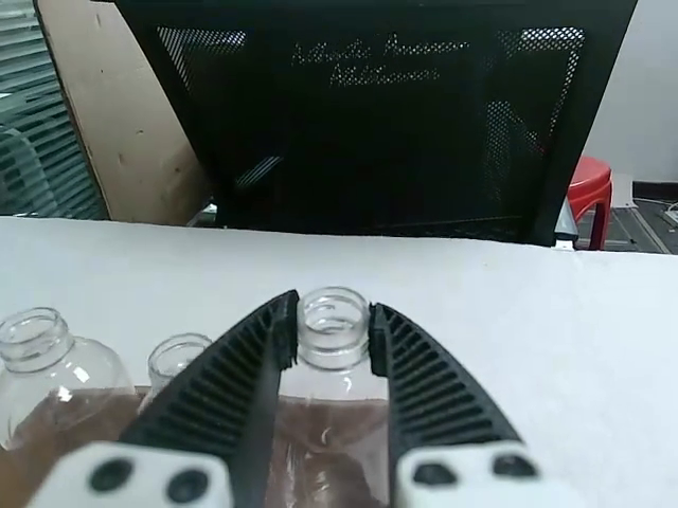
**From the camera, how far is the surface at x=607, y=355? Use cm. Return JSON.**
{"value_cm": 28.5}

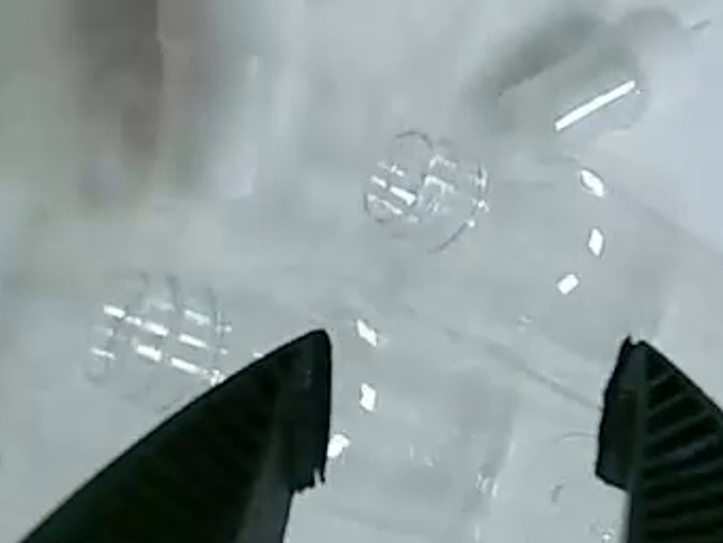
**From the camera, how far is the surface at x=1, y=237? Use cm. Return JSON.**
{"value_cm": 15.0}

